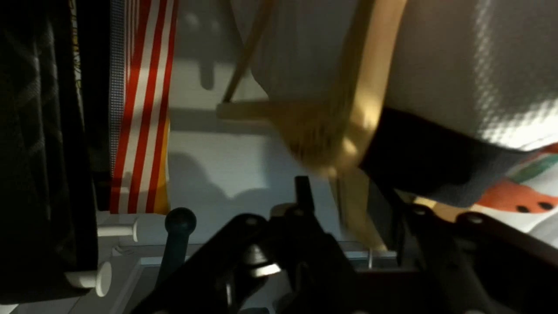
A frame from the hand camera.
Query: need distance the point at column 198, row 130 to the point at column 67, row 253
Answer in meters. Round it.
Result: 0.28m
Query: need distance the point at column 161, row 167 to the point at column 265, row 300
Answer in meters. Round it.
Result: 0.33m
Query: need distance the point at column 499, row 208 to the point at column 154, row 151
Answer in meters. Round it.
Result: 0.25m
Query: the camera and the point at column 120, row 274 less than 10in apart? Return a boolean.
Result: false
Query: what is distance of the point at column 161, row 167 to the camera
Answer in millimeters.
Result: 288mm
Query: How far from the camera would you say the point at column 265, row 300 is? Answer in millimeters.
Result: 518mm
